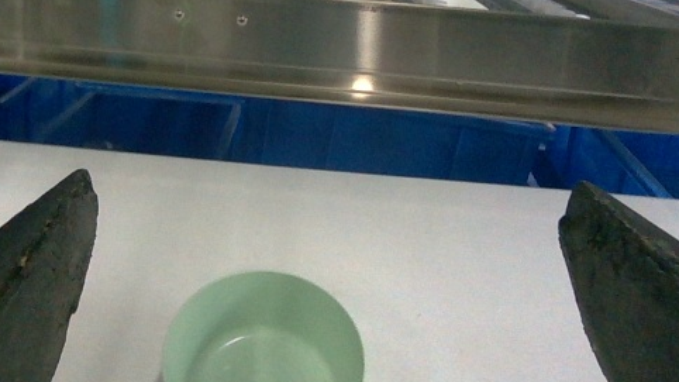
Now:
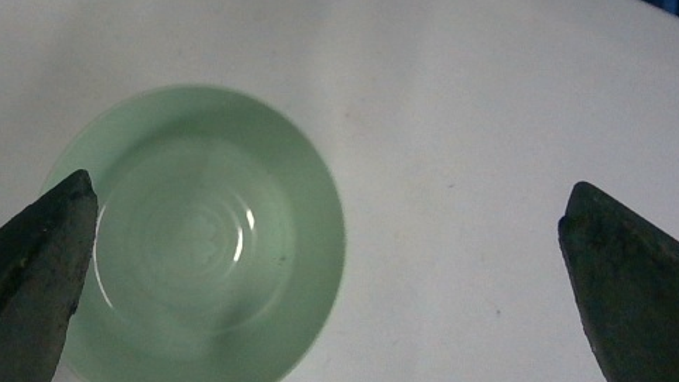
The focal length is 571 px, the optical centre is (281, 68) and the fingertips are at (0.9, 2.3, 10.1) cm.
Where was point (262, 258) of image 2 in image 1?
out of view
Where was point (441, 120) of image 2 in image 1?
[394, 283]
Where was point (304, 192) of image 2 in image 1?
[327, 338]
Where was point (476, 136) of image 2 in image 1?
[420, 287]
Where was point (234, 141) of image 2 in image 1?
[268, 324]
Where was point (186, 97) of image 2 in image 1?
[229, 289]
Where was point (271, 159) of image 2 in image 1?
[297, 328]
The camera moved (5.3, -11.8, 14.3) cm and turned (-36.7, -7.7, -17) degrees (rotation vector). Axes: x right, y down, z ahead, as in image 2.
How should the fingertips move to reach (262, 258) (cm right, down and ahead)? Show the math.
Same point in image 1: out of view, so can't triangulate
Depth: about 24.3 cm
Right of the camera = (x - centre x) * depth / focal length = (262 - 281) * 24.3 / 571 = -0.8 cm
Down from the camera = (y - centre y) * depth / focal length = (258 - 68) * 24.3 / 571 = 8.1 cm
From the fingertips = (right, down, depth) - fingertips = (-0.8, 8.1, 24.3) - (0.9, 2.3, 10.1) = (-1.7, 5.8, 14.2) cm
Is that point where the fingertips would close? no
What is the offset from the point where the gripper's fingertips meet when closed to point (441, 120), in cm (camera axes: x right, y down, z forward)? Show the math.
Same point in image 1: (394, 283)
Lens distortion: small
Corrected for the turn = (394, 283) rotated by (36.7, 7.7, 17) degrees = (458, -55)
Disparity in y = -55 - 120 = -175 px
Pixels from centre = -55 - 68 = -123 px
Depth = (focal length * move down - pixels from centre * move ahead) / disparity = (571 * (-11.8) - (-123) * 14.3) / (-175) = (-6737.8 - (-1758.9)) / (-175) = -4978.9 / (-175) = 28.5 cm
Right of the camera = (x - centre x) * depth / focal length = (441 - 281) * 28.5 / 571 = 8.0 cm
Down from the camera = (y - centre y) * depth / focal length = (120 - 68) * 28.5 / 571 = 2.6 cm
From the fingertips = (right, down, depth) - fingertips = (8.0, 2.6, 28.5) - (0.9, 2.3, 10.1) = (7.1, 0.3, 18.4) cm
Is that point where the fingertips would close? no
